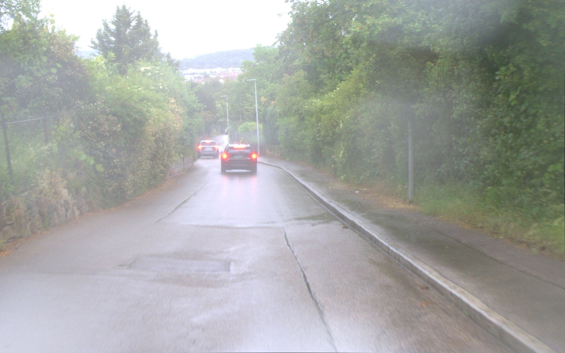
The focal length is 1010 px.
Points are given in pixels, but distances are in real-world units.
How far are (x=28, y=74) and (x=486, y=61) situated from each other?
9.79 metres

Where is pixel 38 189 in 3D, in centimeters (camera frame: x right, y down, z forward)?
(-399, 27, 1665)

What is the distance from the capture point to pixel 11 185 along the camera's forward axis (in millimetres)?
15033

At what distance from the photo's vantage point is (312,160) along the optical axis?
180 ft

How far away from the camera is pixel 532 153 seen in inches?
521

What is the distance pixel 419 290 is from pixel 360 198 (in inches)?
530

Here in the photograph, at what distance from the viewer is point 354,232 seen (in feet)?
55.1

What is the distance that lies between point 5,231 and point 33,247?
494 mm

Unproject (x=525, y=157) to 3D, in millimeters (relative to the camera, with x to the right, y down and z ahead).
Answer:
(3412, -209, 14061)

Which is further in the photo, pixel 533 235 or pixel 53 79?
pixel 53 79

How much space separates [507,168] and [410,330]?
7621mm

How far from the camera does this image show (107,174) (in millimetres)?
23356

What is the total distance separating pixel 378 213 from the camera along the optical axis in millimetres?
18876

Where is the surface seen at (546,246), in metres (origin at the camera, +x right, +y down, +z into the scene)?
(3.30, 0.91, 12.49)

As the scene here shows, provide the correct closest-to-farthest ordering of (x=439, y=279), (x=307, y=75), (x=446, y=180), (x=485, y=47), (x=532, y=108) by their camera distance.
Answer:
(x=439, y=279) → (x=532, y=108) → (x=485, y=47) → (x=446, y=180) → (x=307, y=75)

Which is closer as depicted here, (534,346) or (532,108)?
(534,346)

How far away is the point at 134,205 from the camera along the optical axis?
2328cm

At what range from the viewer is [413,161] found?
2412cm

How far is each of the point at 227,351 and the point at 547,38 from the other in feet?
24.3

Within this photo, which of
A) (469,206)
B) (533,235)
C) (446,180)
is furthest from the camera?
(446,180)

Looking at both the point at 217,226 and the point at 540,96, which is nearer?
the point at 540,96

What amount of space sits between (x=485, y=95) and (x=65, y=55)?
1127 cm

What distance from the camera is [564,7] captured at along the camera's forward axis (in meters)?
11.4
